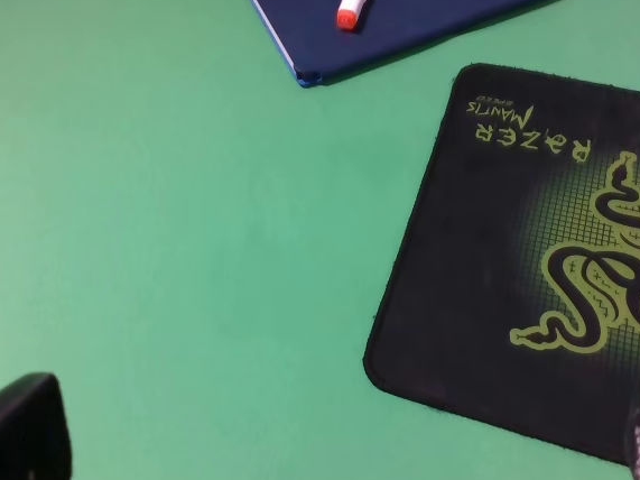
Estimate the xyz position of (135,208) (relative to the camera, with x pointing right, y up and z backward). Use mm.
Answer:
(-120, 21, -442)

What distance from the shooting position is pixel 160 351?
38.8 centimetres

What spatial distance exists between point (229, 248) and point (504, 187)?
176 millimetres

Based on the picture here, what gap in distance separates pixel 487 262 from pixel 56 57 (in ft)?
1.164

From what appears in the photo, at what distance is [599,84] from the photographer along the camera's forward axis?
0.469m

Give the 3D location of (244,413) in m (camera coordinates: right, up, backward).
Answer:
(-0.040, -0.093, -0.367)

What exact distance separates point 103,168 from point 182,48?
4.66 inches

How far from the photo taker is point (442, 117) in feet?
1.521

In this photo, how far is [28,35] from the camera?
535 mm

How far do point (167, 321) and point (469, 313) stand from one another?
17.4 cm

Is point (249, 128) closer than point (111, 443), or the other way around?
point (111, 443)

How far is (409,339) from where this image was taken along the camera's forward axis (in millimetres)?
380

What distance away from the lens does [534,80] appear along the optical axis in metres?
0.473

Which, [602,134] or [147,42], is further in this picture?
[147,42]

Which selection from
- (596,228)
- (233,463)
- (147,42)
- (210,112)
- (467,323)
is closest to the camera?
(233,463)

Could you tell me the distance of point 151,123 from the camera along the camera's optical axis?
479 mm

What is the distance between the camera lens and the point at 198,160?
0.459m

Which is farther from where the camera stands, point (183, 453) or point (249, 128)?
point (249, 128)

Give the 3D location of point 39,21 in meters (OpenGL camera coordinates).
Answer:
(-0.222, 0.173, -0.542)

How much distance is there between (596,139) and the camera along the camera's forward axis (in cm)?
44.4

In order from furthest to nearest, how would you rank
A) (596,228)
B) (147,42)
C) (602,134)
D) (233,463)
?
(147,42) > (602,134) > (596,228) > (233,463)

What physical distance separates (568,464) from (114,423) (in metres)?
0.235

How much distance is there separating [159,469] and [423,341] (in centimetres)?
15.5
